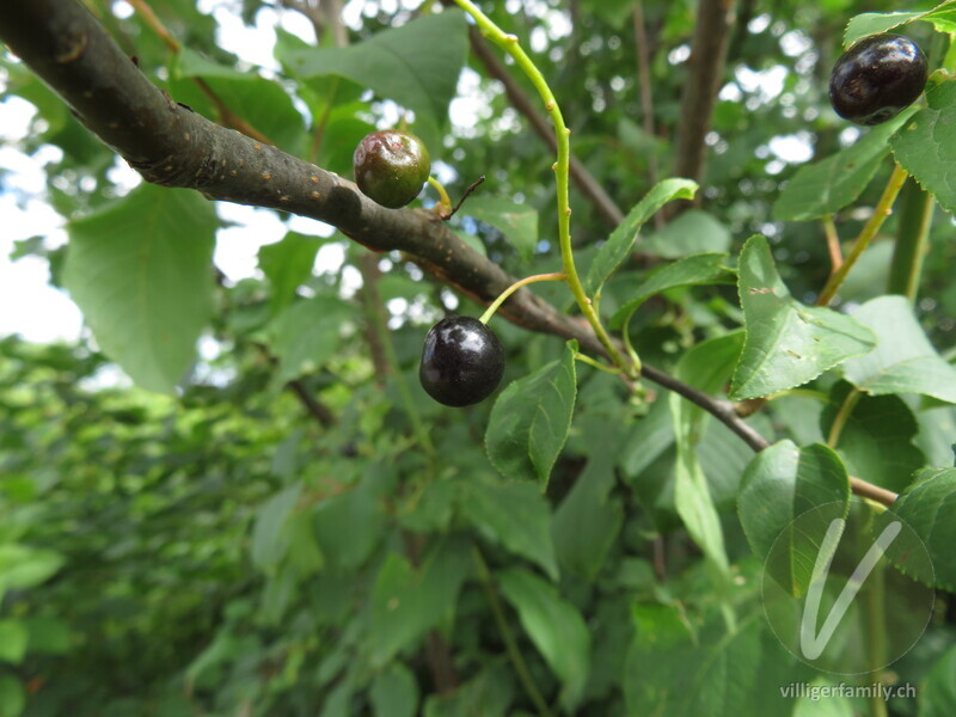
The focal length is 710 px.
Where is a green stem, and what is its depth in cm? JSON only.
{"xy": [865, 234], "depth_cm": 7.7}
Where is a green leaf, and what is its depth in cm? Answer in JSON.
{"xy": [688, 433], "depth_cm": 8.8}
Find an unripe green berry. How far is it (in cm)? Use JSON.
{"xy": [391, 167], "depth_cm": 6.3}
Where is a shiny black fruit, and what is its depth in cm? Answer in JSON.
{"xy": [877, 79], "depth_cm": 6.6}
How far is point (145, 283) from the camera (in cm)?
11.8
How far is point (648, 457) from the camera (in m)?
0.105
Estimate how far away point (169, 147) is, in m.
0.053
